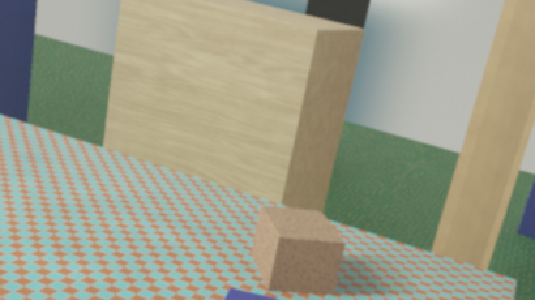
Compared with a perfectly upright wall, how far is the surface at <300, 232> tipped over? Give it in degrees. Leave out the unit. 89
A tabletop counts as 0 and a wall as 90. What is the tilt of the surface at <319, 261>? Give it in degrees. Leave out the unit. 90
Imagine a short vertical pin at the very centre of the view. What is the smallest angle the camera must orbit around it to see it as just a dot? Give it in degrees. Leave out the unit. 76
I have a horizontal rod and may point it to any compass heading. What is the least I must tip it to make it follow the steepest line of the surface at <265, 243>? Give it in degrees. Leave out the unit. 90
